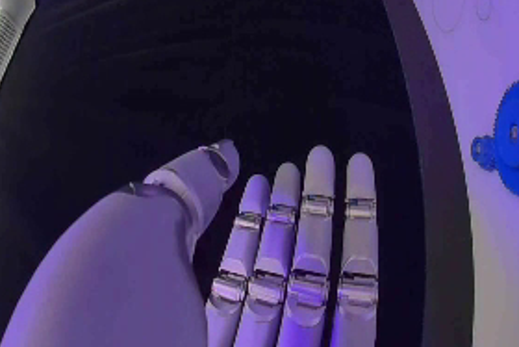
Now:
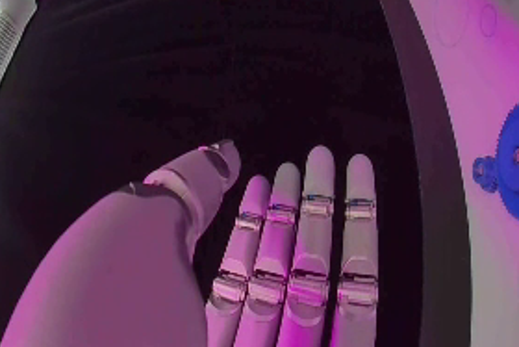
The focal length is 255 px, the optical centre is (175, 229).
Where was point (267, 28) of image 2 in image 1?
[267, 20]
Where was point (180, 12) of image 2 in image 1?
[179, 5]
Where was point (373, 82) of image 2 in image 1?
[373, 71]
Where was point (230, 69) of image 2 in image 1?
[230, 61]
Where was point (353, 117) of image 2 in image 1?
[353, 106]
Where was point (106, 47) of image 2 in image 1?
[106, 42]
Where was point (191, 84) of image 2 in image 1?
[192, 77]
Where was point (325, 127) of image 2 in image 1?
[325, 116]
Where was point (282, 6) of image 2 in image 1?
out of view
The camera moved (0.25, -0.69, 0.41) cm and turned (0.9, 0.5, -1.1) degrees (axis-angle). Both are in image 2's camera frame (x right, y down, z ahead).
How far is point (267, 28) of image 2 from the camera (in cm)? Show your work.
In image 1: (267, 20)
Lens distortion: too large to triangulate
Depth ~ 67.6 cm
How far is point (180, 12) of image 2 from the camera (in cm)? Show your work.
In image 1: (179, 5)
Lens distortion: too large to triangulate
Depth ~ 79.4 cm
